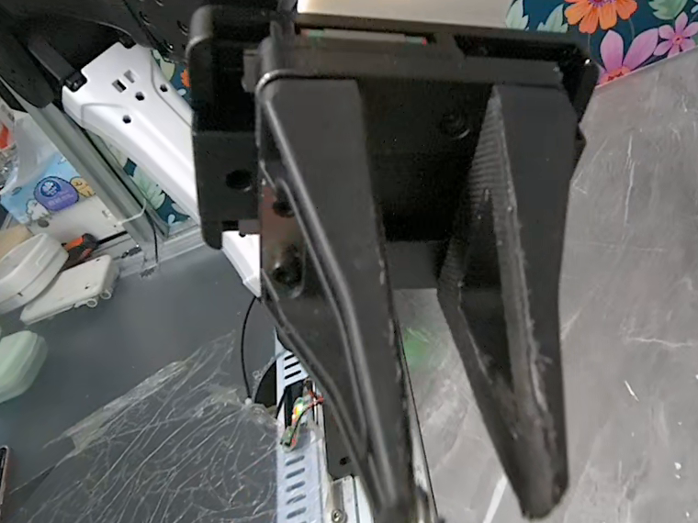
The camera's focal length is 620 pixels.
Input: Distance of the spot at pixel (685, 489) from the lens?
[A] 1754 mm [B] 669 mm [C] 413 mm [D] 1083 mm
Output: [C] 413 mm
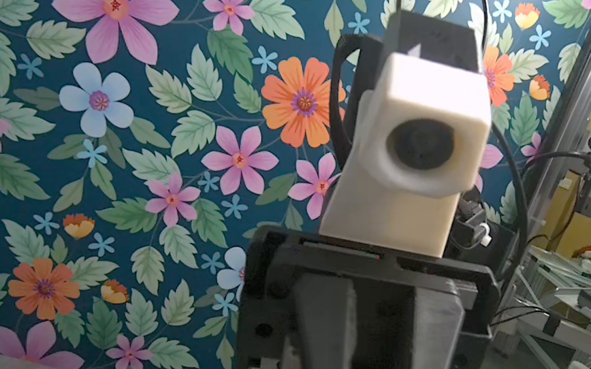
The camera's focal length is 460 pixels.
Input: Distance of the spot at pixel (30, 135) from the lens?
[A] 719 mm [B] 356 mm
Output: [A] 719 mm
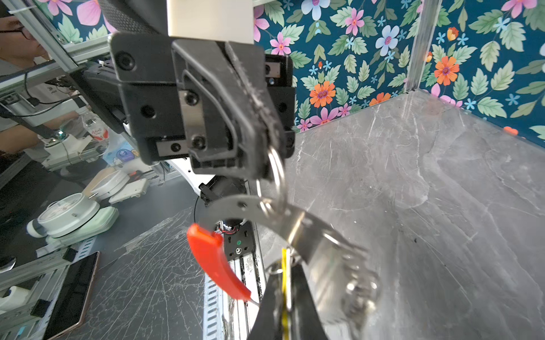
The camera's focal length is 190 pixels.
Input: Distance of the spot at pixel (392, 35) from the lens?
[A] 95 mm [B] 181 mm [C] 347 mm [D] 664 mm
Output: [D] 664 mm
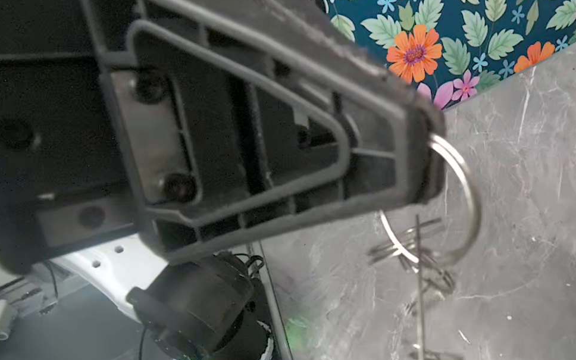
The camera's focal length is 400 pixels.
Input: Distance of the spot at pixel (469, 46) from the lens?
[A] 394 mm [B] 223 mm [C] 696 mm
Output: [C] 696 mm
